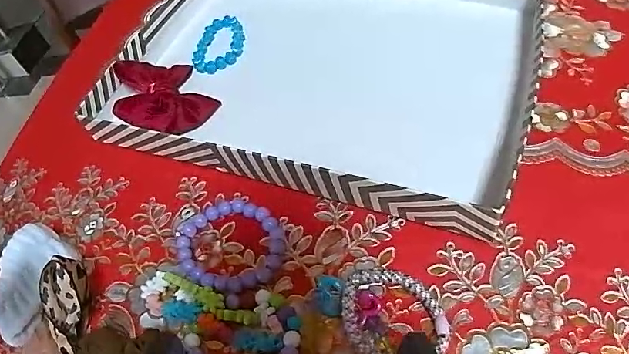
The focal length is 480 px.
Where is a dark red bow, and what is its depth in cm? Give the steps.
Location: (160, 108)
Edges: (130, 95), (220, 102)
Apparent span = √((220 - 130)² + (102 - 95)²) = 90 px
Actual span ≈ 6.9 cm
Distance = focal length × actual span / apparent span = 480 × 6.9 / 90 = 36.8 cm
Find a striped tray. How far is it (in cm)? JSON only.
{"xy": [383, 80], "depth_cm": 33.2}
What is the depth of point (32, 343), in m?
0.302
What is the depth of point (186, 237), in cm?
30.4
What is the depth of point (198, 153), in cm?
31.5
